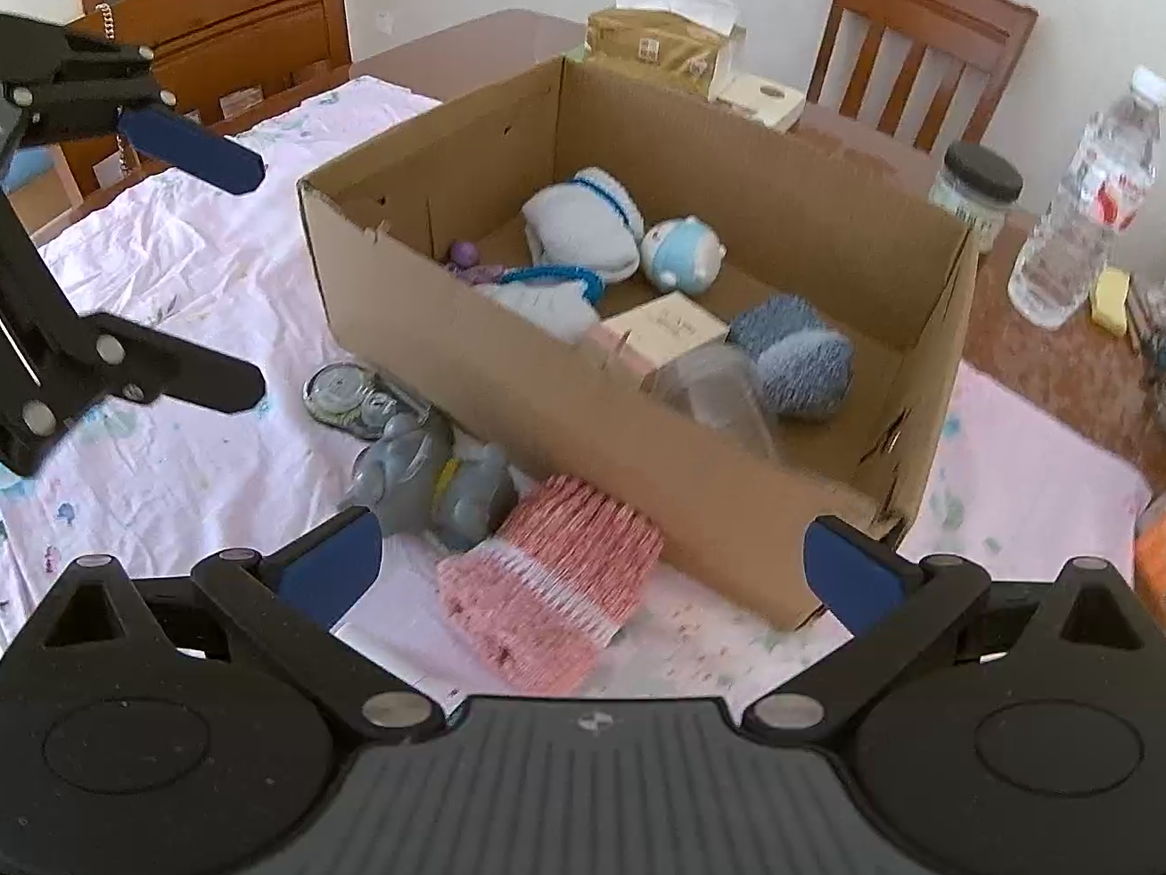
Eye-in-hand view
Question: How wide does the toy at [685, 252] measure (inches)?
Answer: 1.9

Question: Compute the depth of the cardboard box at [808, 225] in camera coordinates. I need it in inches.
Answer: 14.9

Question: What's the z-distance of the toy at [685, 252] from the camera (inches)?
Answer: 14.8

